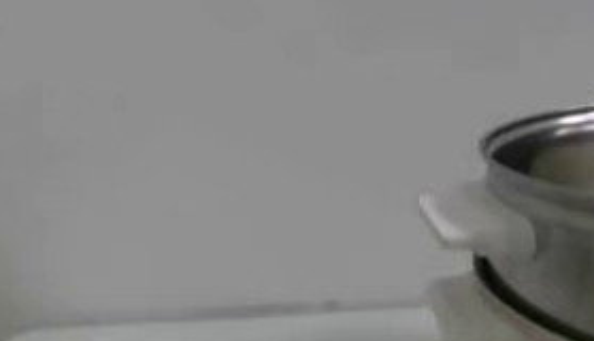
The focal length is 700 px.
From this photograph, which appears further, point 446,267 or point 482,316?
point 446,267

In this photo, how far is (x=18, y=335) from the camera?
2.282 feet

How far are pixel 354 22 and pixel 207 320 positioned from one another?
330 mm

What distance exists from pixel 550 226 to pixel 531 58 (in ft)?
1.25

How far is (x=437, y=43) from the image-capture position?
2.248 ft

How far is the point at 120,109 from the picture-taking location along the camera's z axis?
0.68 m

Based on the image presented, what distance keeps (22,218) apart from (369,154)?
1.185ft

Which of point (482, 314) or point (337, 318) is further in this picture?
point (337, 318)

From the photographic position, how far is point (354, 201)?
0.72 meters

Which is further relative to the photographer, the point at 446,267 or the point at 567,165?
the point at 446,267

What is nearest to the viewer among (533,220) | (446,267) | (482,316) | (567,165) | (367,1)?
(533,220)

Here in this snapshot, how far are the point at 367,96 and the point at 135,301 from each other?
318 millimetres

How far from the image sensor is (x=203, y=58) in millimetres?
675

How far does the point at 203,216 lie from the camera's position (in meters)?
0.71

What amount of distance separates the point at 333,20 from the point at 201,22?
12.4 cm

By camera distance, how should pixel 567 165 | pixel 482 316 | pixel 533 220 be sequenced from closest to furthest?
pixel 533 220, pixel 482 316, pixel 567 165

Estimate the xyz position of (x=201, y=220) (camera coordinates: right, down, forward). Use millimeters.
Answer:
(-100, 52, 711)

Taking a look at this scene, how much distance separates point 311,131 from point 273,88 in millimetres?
56

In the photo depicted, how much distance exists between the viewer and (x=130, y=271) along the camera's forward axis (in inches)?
28.28

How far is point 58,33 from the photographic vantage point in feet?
2.17

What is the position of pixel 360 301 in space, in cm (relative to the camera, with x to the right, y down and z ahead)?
(6.3, 13.6, 74.0)

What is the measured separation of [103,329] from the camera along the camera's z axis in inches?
27.47

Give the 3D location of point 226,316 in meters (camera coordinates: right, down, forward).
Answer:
(-0.076, 0.154, 0.731)
